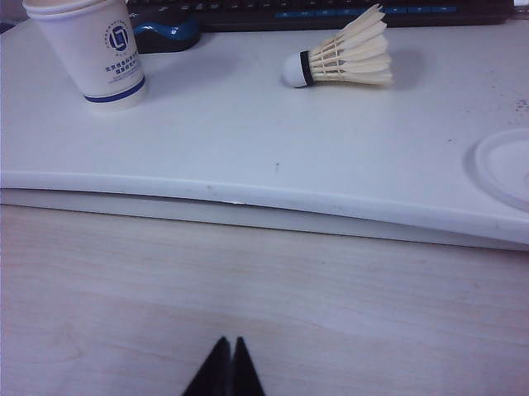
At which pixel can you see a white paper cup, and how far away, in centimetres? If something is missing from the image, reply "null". (x=90, y=50), 29 centimetres
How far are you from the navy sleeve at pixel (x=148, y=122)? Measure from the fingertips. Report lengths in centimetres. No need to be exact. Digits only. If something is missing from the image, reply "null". null
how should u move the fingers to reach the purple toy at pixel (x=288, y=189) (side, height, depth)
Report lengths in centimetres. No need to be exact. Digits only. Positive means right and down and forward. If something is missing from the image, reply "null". null
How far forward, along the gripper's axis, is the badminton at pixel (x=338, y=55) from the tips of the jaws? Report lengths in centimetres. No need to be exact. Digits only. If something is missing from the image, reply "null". 25
